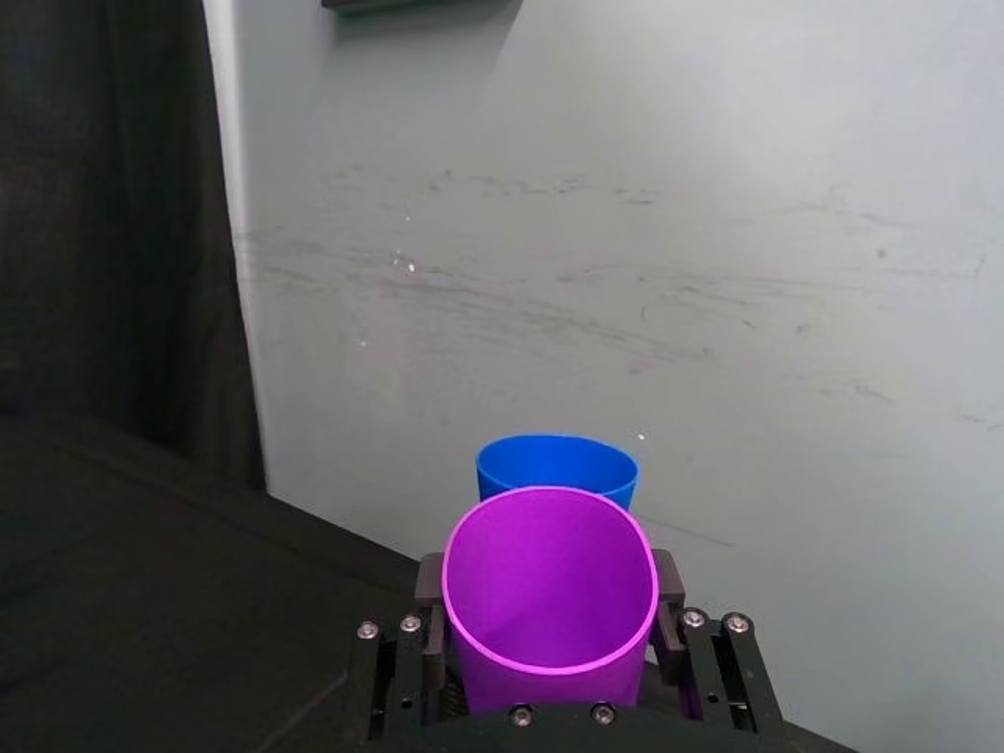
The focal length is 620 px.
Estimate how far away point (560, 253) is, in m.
0.662
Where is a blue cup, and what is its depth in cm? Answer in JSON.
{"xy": [557, 465], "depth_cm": 27.3}
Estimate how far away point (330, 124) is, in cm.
81.1
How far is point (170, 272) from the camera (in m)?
0.842
